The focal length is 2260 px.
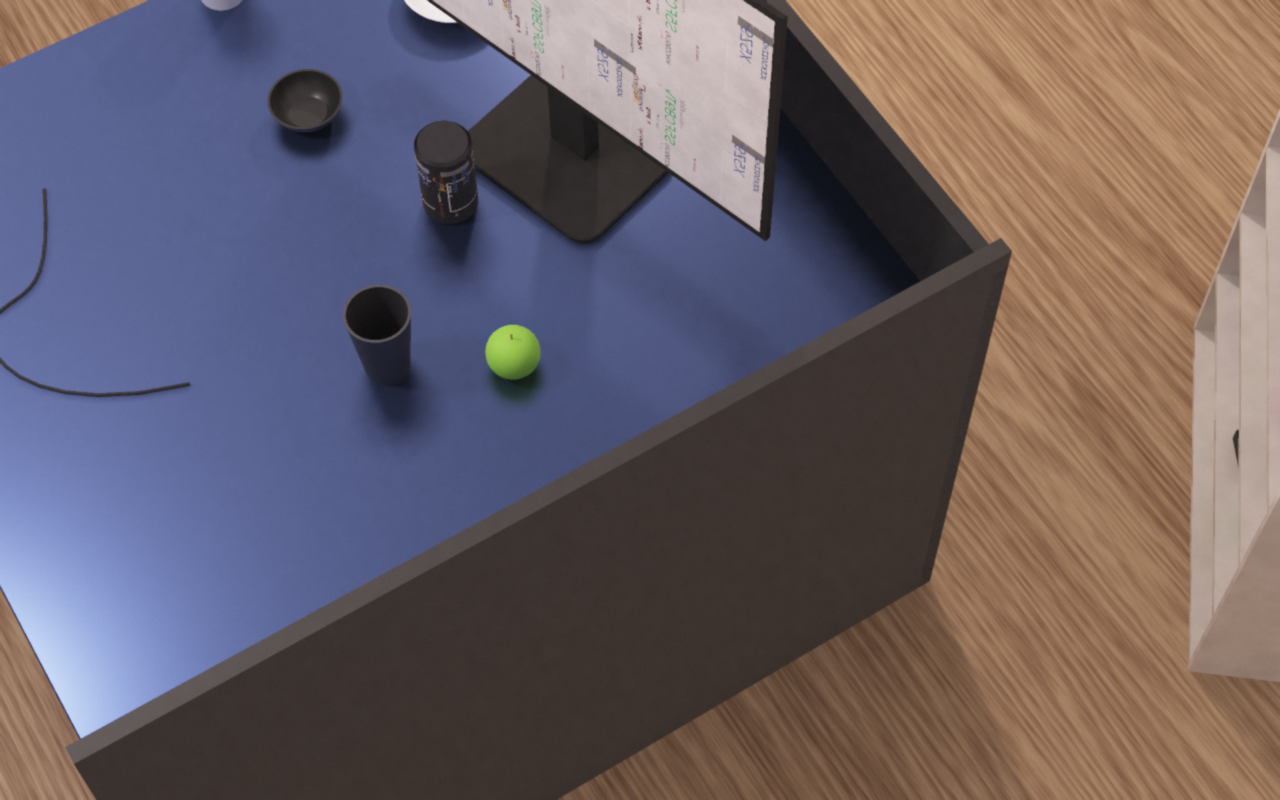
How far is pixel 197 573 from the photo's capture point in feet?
7.992

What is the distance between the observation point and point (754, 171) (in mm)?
2402

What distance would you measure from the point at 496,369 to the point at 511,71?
444mm

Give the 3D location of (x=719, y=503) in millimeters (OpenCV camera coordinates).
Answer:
(88, 115, 2506)

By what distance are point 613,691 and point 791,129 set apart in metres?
0.721

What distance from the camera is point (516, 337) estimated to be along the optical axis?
99.01 inches

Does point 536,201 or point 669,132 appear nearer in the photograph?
point 669,132

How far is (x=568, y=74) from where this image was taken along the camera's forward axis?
254.3 centimetres

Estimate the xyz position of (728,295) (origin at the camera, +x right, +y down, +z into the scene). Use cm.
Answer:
(10.2, -12.1, 260.7)

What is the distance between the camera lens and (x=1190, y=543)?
10.364 feet

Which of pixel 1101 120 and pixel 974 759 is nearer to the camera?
pixel 974 759

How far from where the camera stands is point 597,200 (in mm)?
2662

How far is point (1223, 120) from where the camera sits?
3522 mm

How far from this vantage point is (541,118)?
2722mm

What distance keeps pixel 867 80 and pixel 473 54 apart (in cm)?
96.8

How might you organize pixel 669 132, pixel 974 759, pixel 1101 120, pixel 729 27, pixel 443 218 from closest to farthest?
pixel 729 27, pixel 669 132, pixel 443 218, pixel 974 759, pixel 1101 120

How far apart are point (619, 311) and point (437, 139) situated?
0.285m
